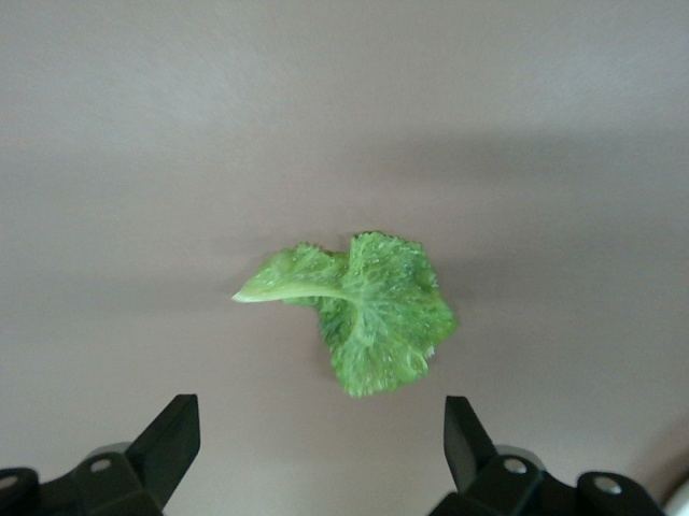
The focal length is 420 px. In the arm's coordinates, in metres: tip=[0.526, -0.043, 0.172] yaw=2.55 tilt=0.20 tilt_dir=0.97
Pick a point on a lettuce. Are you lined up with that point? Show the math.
Lettuce: at (385, 317)
Spot straight below the gripper: (334, 282)
Gap right in the image ≈ 0.040 m
Gap up in the image ≈ -0.030 m
Image right, in the arm's axes = (cos(yaw), sin(yaw)) = (cos(2.55), sin(2.55)) = (-0.830, 0.558)
Image up, in the arm's axes = (-sin(yaw), cos(yaw)) = (-0.558, -0.830)
Move = gap right × image right + gap up × image up = 0.040 × (-0.830, 0.558) + (-0.030) × (-0.558, -0.830) = (-0.016, 0.047) m
New position = tip + move = (0.526, -0.043) + (-0.016, 0.047) = (0.510, 0.004) m
Length of the move = √((-0.016)² + 0.047²) = 0.050 m
Lined up (within 0.02 m)? 0.050 ≥ 0.02, so no
